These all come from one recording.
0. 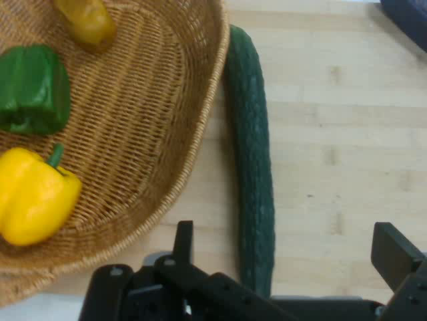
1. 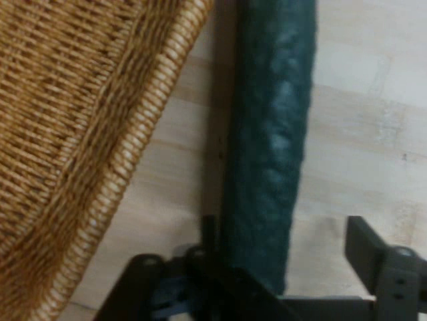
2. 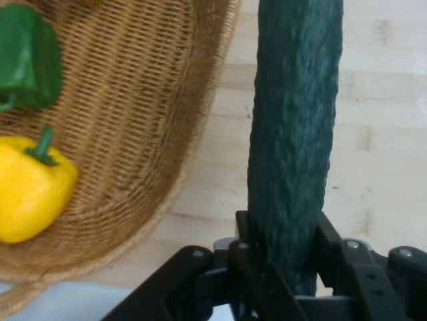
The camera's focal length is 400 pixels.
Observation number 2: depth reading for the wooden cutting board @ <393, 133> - 0.350 m.
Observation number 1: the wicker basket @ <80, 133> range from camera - 0.210 m.
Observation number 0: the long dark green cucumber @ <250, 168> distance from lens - 0.385 m.
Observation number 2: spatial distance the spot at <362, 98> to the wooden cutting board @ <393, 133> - 0.040 m.
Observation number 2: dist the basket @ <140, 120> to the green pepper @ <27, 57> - 0.103 m.
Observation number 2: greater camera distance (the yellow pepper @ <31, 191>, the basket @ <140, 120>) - The basket.
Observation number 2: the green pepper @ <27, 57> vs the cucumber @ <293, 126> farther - The green pepper.
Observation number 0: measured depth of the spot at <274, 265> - 0.369 m.
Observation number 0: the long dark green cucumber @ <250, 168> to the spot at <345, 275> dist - 0.134 m.
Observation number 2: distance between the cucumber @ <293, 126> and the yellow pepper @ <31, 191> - 0.238 m.
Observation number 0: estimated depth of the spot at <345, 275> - 0.381 m.
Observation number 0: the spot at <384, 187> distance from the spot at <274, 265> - 0.142 m.
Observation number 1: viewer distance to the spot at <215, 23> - 0.217 m.
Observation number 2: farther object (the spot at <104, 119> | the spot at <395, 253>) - The spot at <104, 119>.
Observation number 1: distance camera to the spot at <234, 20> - 0.216 m.
